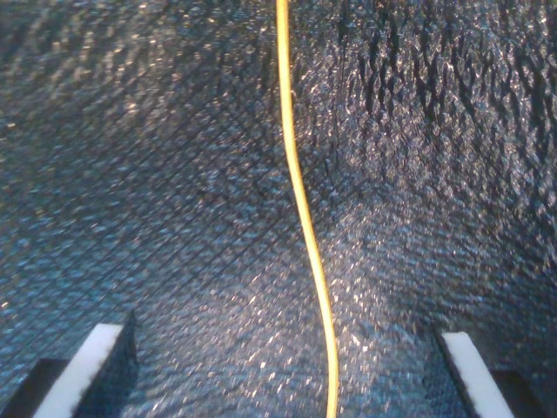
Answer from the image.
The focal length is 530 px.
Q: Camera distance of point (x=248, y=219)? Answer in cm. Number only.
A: 32.3
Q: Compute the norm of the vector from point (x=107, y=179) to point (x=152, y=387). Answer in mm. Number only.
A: 130
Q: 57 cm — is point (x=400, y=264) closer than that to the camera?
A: Yes
